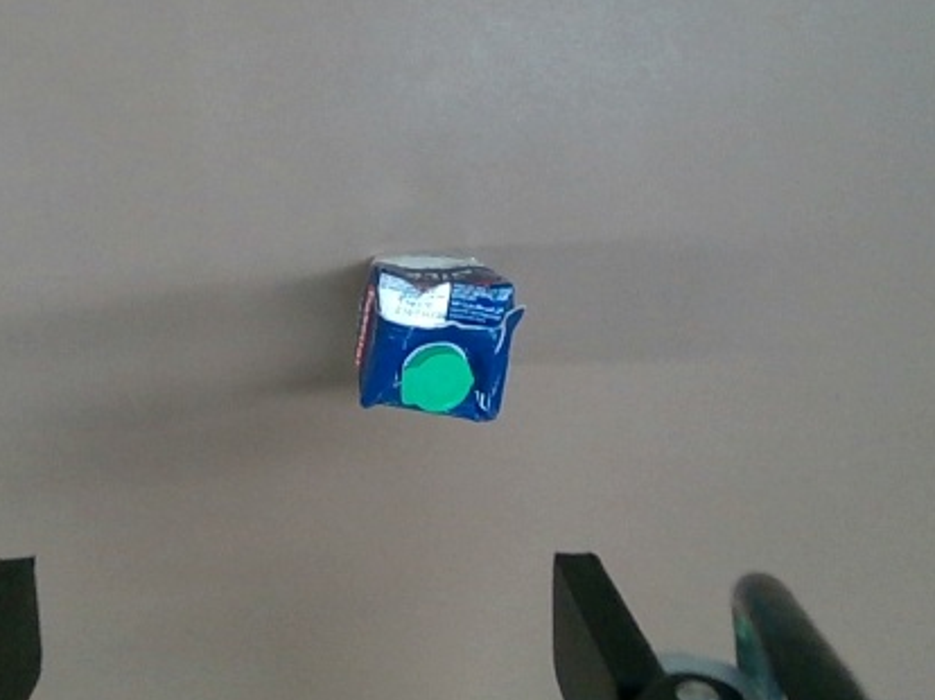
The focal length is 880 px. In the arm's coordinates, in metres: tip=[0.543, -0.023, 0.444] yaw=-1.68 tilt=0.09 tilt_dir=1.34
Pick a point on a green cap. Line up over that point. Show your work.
Green cap: pixel (434, 371)
Spot straight below the gripper: (371, 320)
Gap right in the picture ≈ 0.030 m
Gap up in the picture ≈ -0.023 m
Picture right, in the arm's axes = (cos(yaw), sin(yaw)) = (cos(-1.68), sin(-1.68)) = (-0.109, -0.994)
Picture up, in the arm's axes = (-sin(yaw), cos(yaw)) = (0.994, -0.109)
Move = gap right × picture right + gap up × picture up = 0.030 × (-0.109, -0.994) + (-0.023) × (0.994, -0.109) = (-0.026, -0.027) m
New position = tip + move = (0.543, -0.023) + (-0.026, -0.027) = (0.517, -0.050) m
Distance to move = √((-0.026)² + (-0.027)²) = 0.037 m
Lined up before moving (within 0.02 m)? 0.037 ≥ 0.02, so no
